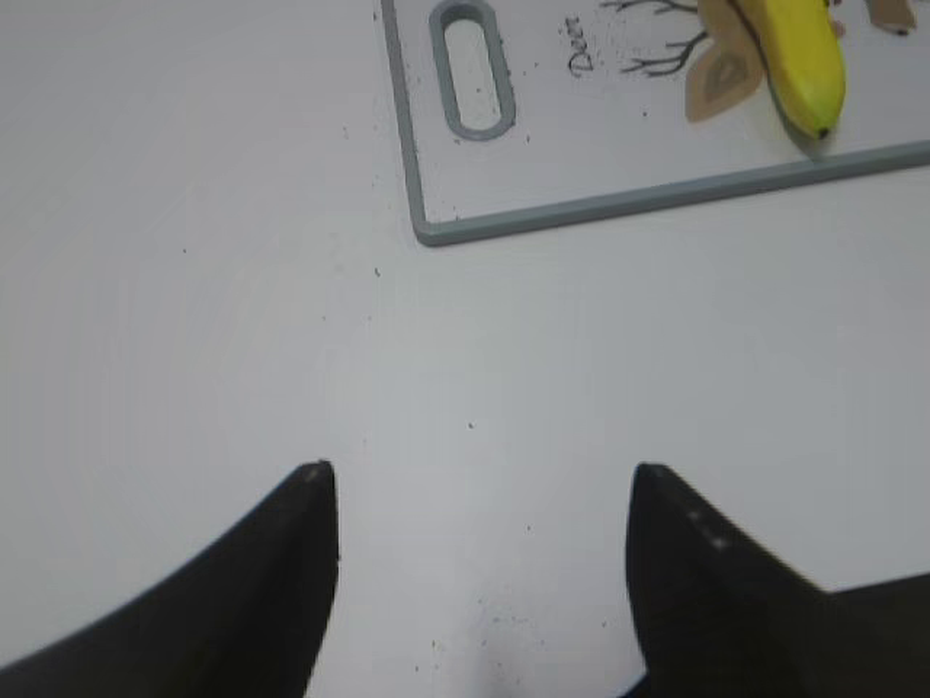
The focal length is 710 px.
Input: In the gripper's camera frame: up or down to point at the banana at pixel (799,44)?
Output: up
